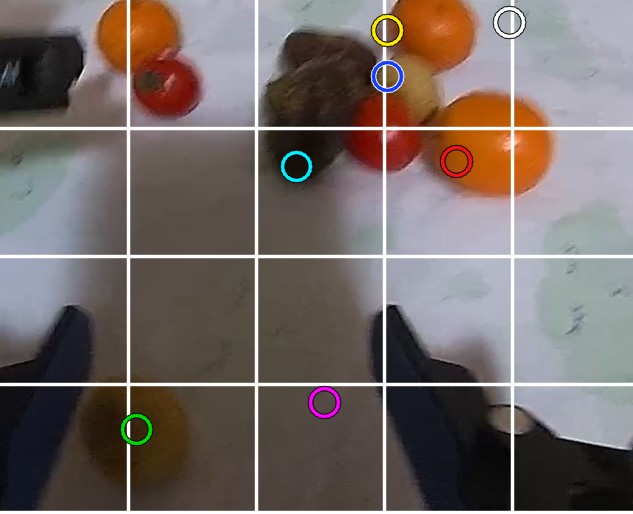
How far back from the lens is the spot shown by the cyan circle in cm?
17.5 centimetres.
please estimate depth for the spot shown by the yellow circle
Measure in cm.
25.0 centimetres.
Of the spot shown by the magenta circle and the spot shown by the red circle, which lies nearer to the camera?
The spot shown by the magenta circle.
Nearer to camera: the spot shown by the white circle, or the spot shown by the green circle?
The spot shown by the green circle.
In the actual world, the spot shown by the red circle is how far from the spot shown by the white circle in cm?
14.2 centimetres.
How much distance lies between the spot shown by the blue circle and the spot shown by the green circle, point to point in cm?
15.1 centimetres.
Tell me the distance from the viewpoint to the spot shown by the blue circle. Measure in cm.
19.5 centimetres.
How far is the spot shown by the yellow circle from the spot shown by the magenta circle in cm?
19.0 centimetres.
